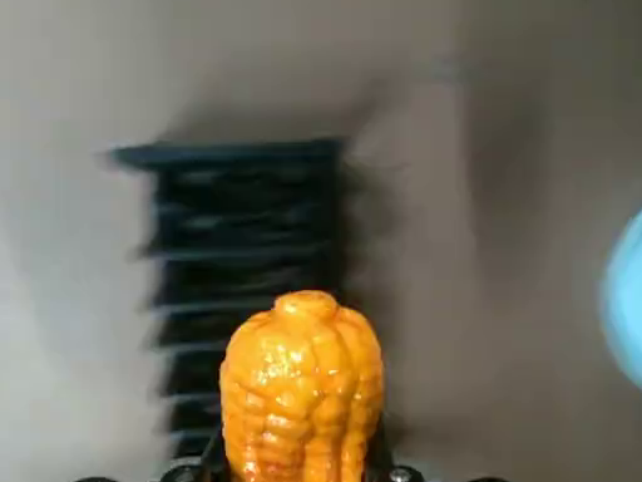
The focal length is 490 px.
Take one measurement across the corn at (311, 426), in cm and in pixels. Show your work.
True size ≈ 3.8 cm
Edges: (223, 426), (374, 426)
Size in the image = 374 - 223 = 151 px
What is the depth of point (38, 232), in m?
0.317
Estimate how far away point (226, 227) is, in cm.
30.0
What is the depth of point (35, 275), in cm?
32.4
